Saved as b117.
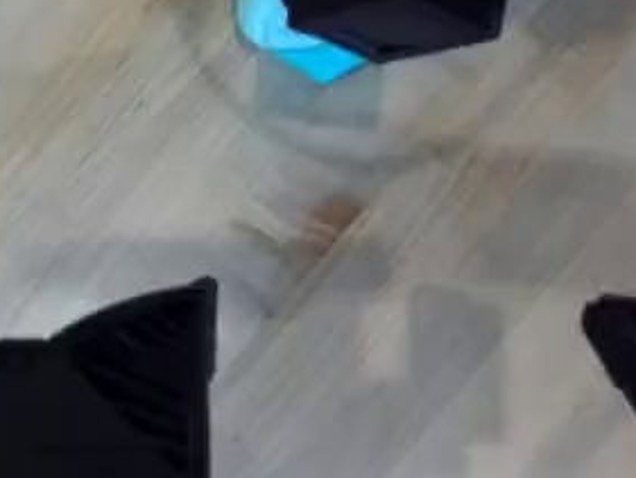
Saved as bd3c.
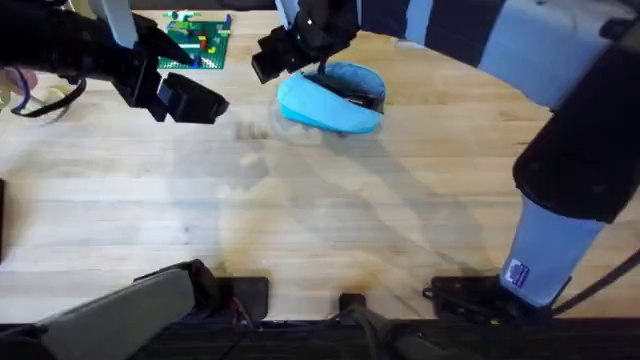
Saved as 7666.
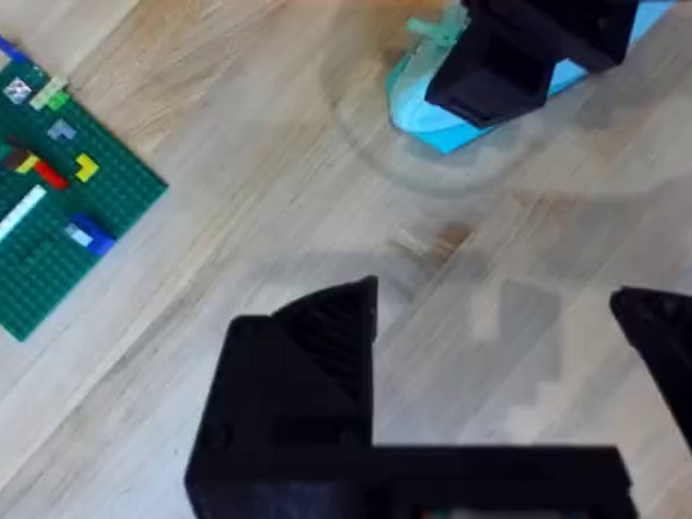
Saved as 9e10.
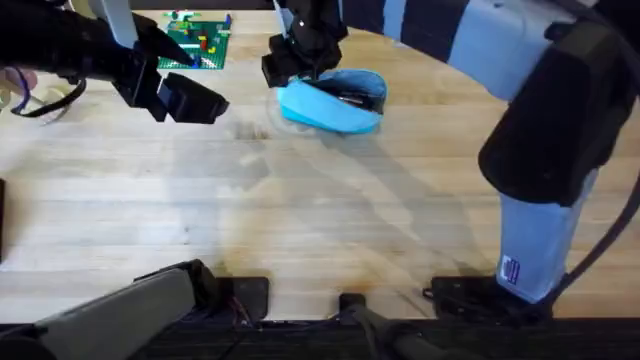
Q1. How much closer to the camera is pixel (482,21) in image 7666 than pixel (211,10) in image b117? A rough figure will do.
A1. 17 cm

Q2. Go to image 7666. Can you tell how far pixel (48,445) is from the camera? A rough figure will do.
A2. 40 cm

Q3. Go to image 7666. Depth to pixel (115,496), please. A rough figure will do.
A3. 39 cm

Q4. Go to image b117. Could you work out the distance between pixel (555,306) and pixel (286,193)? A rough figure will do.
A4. 14 cm

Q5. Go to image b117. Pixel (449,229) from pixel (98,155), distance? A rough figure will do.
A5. 17 cm

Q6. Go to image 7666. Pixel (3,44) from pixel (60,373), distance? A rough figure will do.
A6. 26 cm

